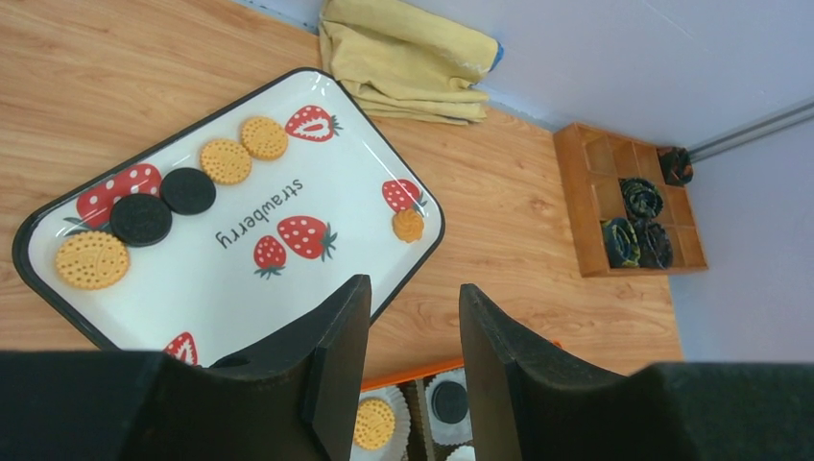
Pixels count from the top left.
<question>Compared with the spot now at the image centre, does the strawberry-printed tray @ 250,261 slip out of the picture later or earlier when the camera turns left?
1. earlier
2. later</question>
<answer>2. later</answer>
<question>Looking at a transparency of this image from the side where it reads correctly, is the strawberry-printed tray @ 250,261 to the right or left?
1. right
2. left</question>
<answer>2. left</answer>
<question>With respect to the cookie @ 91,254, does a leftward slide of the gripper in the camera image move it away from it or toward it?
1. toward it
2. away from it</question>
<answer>1. toward it</answer>
